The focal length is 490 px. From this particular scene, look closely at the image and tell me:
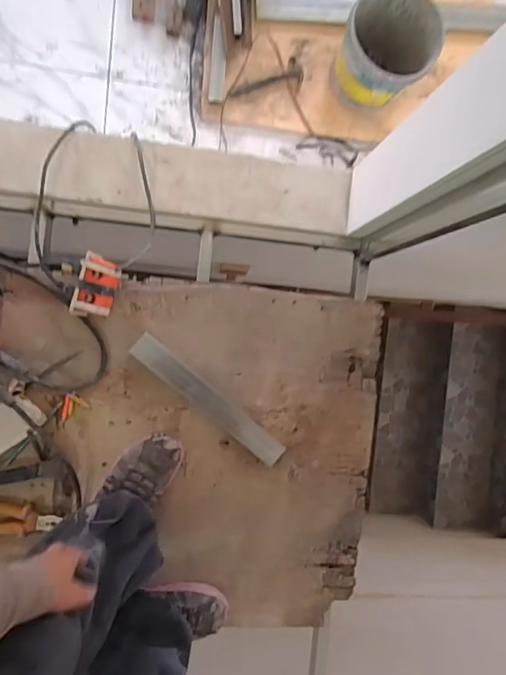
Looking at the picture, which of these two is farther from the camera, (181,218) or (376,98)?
(376,98)

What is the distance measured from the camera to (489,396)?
88.56 inches

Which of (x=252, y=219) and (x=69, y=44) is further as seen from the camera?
(x=69, y=44)

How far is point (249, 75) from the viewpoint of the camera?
1.586 metres

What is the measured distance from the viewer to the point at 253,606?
3.224 ft

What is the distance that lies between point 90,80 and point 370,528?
2292 millimetres

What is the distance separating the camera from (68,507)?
36.62 inches

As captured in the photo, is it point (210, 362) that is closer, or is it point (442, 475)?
point (210, 362)

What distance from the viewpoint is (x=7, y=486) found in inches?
35.94

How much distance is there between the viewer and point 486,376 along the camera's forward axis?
2.252m

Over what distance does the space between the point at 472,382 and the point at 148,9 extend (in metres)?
2.017

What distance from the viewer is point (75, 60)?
157.8cm

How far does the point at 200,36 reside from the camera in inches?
62.72

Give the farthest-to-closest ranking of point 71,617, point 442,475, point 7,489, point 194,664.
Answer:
1. point 442,475
2. point 7,489
3. point 194,664
4. point 71,617

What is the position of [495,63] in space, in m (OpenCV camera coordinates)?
(0.280, -0.316, 0.545)

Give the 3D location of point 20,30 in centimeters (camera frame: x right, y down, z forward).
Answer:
(-73.0, -96.8, 156.5)

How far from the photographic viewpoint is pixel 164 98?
1.602 m

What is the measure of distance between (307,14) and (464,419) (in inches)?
72.40

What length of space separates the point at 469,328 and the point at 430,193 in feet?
5.877

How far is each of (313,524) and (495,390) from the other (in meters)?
1.609

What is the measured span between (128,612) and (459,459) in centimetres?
191.4

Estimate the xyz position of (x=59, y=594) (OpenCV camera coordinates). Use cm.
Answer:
(-21.3, 28.5, 55.1)

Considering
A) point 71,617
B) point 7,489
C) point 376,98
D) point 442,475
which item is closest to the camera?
point 71,617
